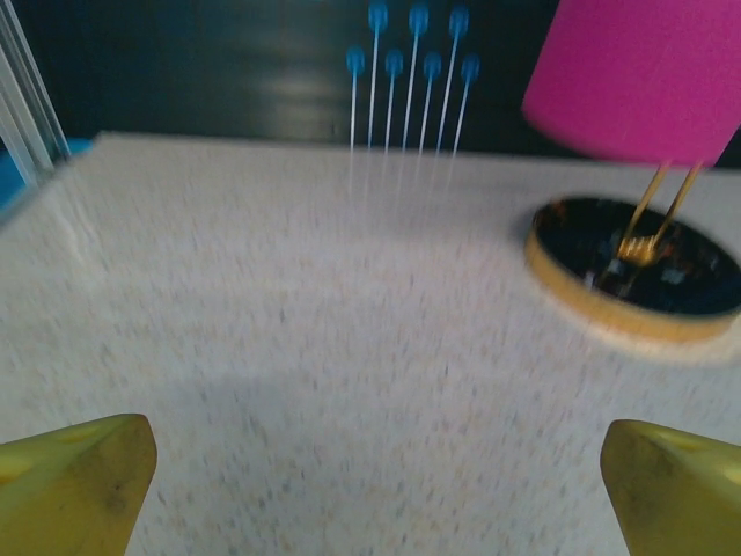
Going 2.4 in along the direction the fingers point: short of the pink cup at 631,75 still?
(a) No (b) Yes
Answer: b
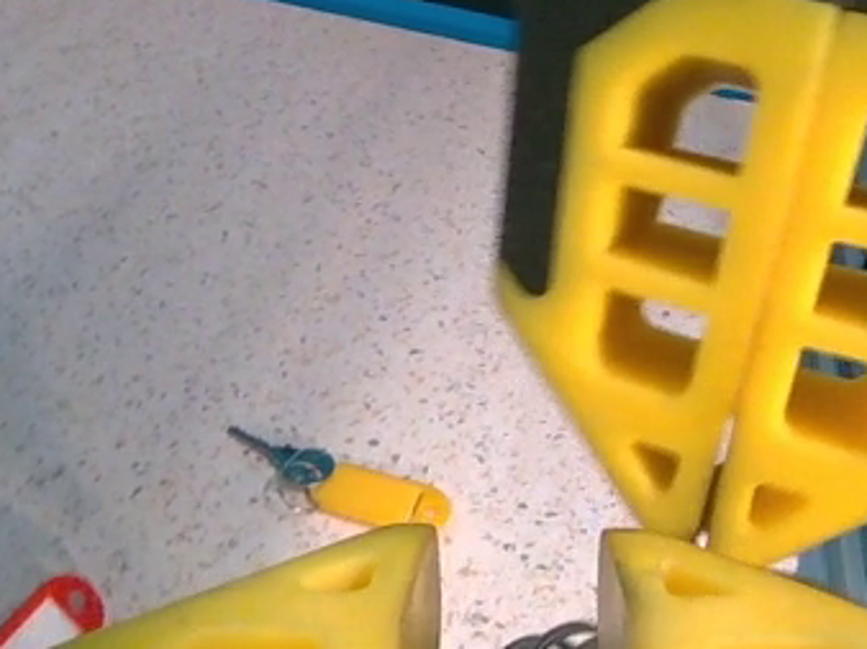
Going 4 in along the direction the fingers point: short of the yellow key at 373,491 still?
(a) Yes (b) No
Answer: a
